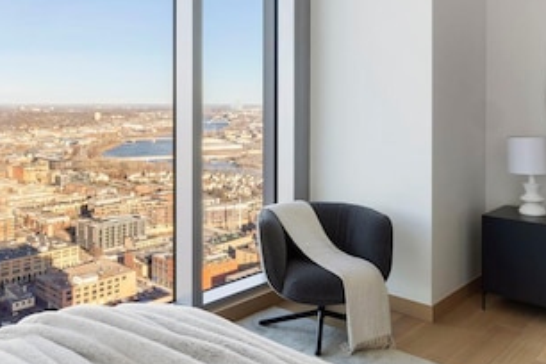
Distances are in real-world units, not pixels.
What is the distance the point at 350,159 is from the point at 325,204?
0.41 metres

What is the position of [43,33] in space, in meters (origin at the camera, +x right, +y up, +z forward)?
(-1.05, 0.70, 2.49)

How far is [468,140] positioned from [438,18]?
878 mm

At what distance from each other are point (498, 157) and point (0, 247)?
9.79 feet

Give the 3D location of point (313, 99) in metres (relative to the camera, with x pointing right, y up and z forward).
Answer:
(0.30, 0.60, 3.67)

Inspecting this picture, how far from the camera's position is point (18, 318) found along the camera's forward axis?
265cm

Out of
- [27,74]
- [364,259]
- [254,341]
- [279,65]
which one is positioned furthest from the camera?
[279,65]

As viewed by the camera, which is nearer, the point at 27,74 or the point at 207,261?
the point at 27,74

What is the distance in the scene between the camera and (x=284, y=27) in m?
3.54

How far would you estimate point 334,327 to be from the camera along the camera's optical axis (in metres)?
3.16

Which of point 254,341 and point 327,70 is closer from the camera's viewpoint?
point 254,341

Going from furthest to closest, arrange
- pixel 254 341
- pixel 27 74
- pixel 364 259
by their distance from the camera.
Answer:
pixel 364 259, pixel 27 74, pixel 254 341

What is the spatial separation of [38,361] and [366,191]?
2371mm

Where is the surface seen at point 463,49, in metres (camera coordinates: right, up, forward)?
(1.25, 0.87, 3.25)

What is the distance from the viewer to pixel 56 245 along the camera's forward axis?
272cm

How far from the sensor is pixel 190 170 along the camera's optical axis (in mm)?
3099

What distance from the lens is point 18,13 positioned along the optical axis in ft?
7.87

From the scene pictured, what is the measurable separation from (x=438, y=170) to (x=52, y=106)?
2.13m

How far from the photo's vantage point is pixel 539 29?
324 cm

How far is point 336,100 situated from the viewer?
11.5ft

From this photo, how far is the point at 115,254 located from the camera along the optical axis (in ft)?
9.63

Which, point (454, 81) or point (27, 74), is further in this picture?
point (454, 81)

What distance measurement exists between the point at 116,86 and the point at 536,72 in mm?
2626
